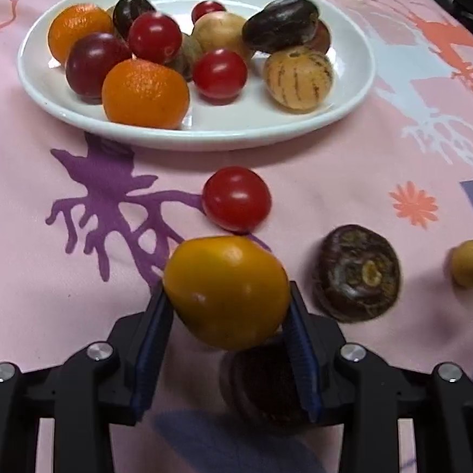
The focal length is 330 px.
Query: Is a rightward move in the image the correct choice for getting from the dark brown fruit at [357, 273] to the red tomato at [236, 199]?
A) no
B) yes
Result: A
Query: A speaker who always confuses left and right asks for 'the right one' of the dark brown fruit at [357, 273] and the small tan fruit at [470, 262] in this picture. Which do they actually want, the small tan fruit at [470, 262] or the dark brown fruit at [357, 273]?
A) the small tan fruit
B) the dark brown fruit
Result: B
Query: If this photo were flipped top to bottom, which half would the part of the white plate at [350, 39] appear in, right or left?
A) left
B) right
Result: B
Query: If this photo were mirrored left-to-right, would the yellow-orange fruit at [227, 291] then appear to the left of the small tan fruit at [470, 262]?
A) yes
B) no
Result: B
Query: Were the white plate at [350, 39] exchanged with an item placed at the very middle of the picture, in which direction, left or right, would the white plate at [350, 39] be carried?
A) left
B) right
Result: A
